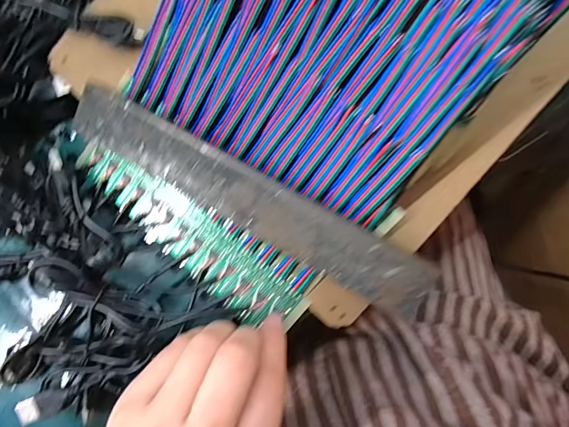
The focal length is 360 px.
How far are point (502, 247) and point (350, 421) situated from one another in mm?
642

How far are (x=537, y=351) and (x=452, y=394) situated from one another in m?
0.15

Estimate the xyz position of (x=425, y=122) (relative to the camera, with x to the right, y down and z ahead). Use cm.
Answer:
(6.3, -4.1, 16.6)

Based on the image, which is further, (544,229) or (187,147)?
(544,229)

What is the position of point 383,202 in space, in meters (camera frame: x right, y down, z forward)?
(0.050, -0.005, 0.185)

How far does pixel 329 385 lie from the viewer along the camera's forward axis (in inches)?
11.71

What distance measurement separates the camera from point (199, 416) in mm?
138

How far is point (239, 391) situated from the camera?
0.481ft

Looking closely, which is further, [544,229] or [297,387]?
[544,229]

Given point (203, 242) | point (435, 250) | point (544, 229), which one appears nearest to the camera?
point (203, 242)

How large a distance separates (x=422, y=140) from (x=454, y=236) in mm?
261

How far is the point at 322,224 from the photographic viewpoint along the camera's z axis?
0.18 meters

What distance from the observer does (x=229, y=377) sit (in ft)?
0.48

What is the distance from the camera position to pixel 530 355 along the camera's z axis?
0.36m

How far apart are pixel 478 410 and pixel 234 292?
0.20 meters

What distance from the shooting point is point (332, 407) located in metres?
0.28

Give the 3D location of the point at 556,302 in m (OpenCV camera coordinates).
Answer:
(0.538, 0.176, 0.746)

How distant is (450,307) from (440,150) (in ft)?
0.73

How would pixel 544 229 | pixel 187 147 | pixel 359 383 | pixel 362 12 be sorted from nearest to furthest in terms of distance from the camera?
pixel 362 12 → pixel 187 147 → pixel 359 383 → pixel 544 229

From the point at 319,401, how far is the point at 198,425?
0.18 m

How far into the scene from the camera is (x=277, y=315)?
0.20m

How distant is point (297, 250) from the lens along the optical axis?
18.6cm

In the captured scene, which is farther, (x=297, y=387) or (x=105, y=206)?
(x=297, y=387)
